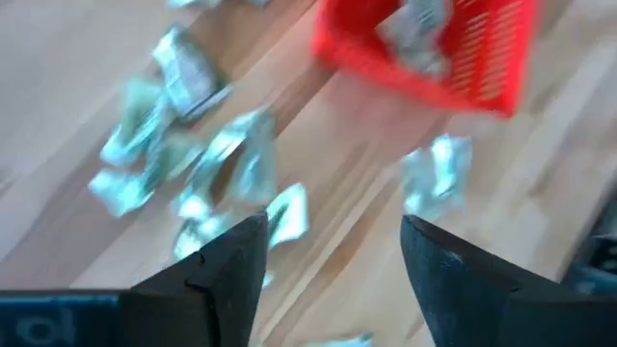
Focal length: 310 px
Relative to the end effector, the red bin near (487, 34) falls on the right.
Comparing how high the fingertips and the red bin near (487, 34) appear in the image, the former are lower.
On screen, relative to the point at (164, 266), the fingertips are higher.
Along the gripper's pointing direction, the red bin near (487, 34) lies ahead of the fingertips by 0.170 metres.
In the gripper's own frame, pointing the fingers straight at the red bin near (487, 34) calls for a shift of 0.127 metres right and 0.078 metres up.
